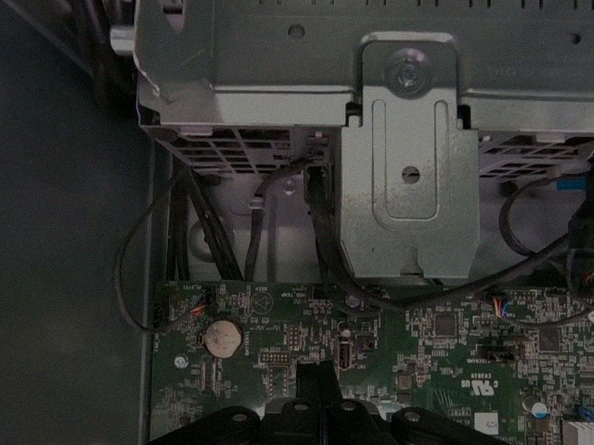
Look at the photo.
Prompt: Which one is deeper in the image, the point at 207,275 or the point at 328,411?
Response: the point at 207,275

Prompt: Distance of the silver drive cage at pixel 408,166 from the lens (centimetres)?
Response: around 12.8 cm

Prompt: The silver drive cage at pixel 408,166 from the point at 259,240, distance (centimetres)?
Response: around 11.7 cm

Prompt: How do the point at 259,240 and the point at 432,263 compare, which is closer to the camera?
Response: the point at 432,263

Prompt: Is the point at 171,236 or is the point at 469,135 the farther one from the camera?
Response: the point at 171,236

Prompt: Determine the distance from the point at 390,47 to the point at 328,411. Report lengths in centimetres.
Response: around 12.3 cm

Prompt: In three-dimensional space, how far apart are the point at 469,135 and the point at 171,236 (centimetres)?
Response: around 16.9 cm

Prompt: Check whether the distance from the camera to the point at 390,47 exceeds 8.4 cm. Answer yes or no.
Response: yes

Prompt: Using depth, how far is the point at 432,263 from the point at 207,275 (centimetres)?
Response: around 14.1 cm

